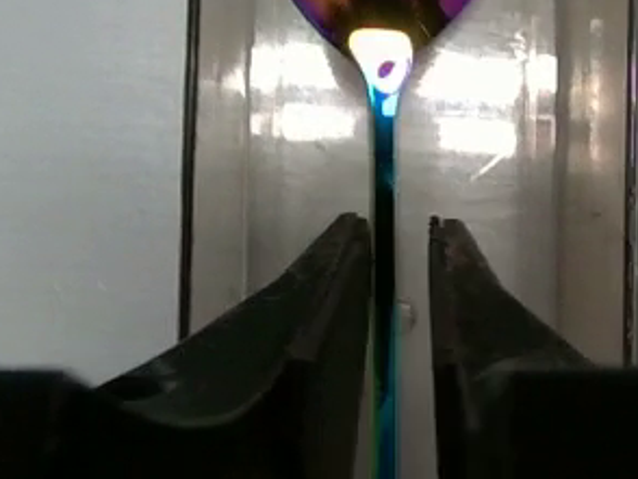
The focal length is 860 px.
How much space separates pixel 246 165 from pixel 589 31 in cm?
8.9

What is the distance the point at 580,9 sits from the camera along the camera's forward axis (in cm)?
19.8

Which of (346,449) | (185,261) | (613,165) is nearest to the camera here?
(346,449)

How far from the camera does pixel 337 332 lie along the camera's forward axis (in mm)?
107

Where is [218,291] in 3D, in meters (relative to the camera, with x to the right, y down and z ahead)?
(-0.023, 0.012, 0.203)

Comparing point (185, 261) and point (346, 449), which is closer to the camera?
point (346, 449)

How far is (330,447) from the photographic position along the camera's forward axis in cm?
10.4

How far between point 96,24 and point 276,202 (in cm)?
6.1

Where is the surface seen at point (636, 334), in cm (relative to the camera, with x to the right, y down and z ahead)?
(5.8, 1.8, 15.1)

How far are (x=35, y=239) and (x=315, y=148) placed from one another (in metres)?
0.070

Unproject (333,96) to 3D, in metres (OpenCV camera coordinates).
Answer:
(0.004, -0.034, 0.204)

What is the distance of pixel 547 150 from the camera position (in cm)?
20.1

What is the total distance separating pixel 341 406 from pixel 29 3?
5.59 inches

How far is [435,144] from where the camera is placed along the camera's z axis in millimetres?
203

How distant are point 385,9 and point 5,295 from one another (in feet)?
0.391

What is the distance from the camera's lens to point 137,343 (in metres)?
0.213

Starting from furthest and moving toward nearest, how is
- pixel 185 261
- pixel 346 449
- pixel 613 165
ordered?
1. pixel 613 165
2. pixel 185 261
3. pixel 346 449

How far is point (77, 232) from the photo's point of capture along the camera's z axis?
212 millimetres

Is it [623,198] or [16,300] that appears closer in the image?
[623,198]

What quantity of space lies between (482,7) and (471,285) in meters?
0.113

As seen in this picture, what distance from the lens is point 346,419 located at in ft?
0.389

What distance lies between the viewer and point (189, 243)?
5.84 inches
